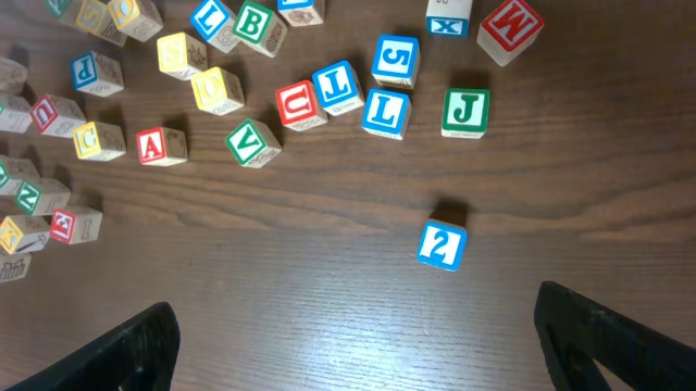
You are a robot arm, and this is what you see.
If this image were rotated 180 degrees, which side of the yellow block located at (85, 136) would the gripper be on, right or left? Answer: left
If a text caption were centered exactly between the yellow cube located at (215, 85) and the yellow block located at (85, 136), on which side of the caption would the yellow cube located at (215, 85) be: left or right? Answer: right
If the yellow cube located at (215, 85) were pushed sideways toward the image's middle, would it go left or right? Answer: right
